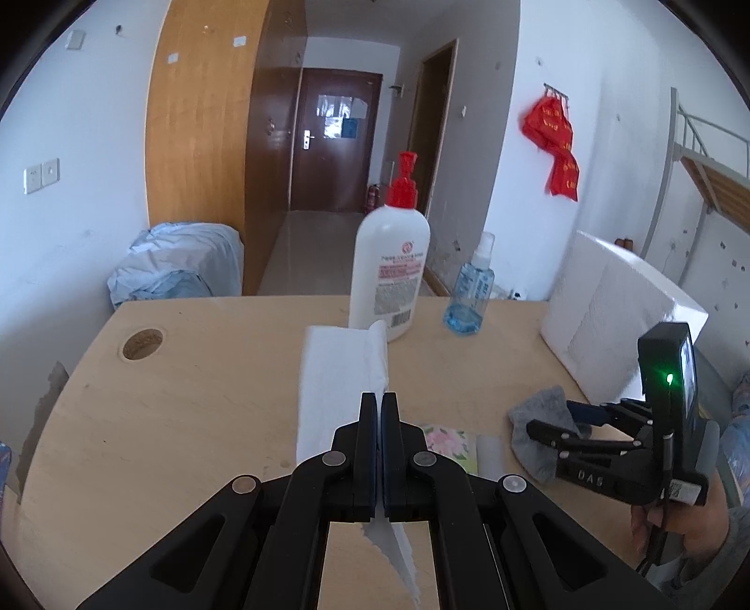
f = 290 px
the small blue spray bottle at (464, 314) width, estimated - 4.3cm.
